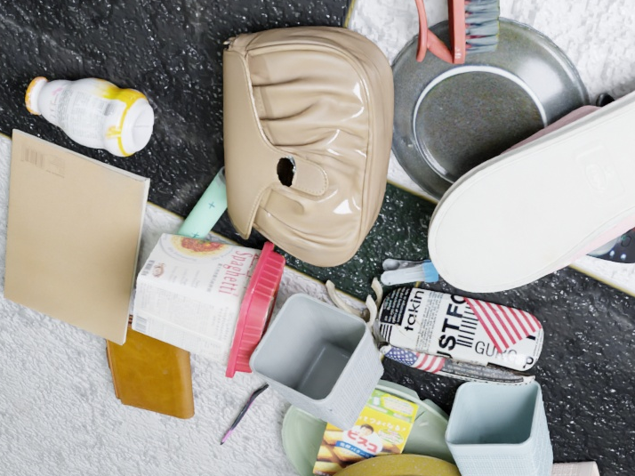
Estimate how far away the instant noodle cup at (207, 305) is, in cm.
80.4
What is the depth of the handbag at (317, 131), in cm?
69.7
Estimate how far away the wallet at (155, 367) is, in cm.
96.1
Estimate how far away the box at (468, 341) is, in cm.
81.9
